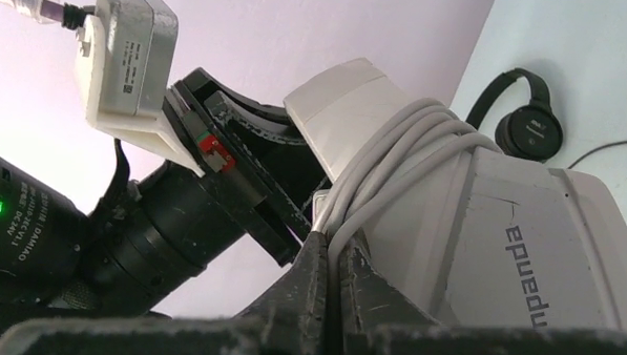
For the surface at (271, 34) versus the surface at (534, 277), closer to the camera is the surface at (534, 277).
From where the picture was taken, the surface at (71, 103) is about 67.4 centimetres away.
In terms of distance to the camera, between the surface at (70, 92) and the surface at (21, 228) the larger belongs to the surface at (70, 92).
Measured point to point, the surface at (70, 92) and the surface at (271, 34) are 30.5 centimetres apart.
From the camera's viewpoint, the closer of the surface at (235, 120) and the surface at (109, 48) is the surface at (109, 48).
A straight line from the surface at (109, 48) to the surface at (71, 103) would be 58.6 centimetres long.
The vector from the surface at (534, 277) to the surface at (235, 120) has a length of 13.5 centimetres.
